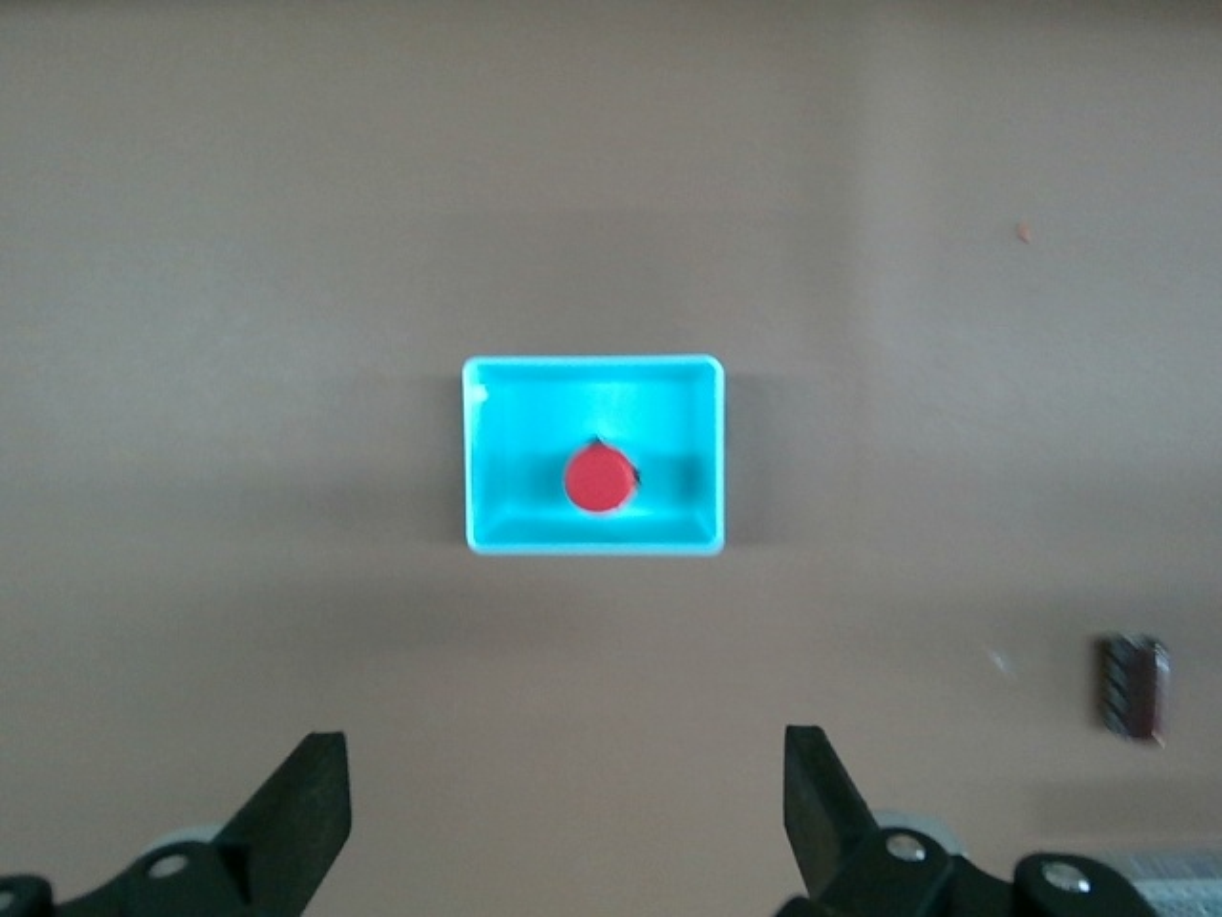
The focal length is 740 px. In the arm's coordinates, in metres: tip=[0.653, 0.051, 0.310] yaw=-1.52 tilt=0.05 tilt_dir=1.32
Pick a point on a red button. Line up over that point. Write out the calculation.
Red button: pixel (596, 480)
Where the gripper would land: (622, 541)
Error right in the picture ≈ -0.012 m
Error up in the picture ≈ 0.037 m
Picture right, in the arm's axes = (cos(yaw), sin(yaw)) = (cos(-1.52), sin(-1.52)) = (0.051, -0.999)
Picture up, in the arm's axes = (-sin(yaw), cos(yaw)) = (0.999, 0.051)
Move = error right * picture right + error up * picture up = -0.012 * (0.051, -0.999) + 0.037 * (0.999, 0.051) = (0.036, 0.014) m
Goal = tip + move = (0.653, 0.051) + (0.036, 0.014) = (0.689, 0.065) m
Distance to move = sqrt(0.036^2 + 0.014^2) = 0.039 m
Lined up to begin with (within 0.02 m)? 0.039 >= 0.02, so no
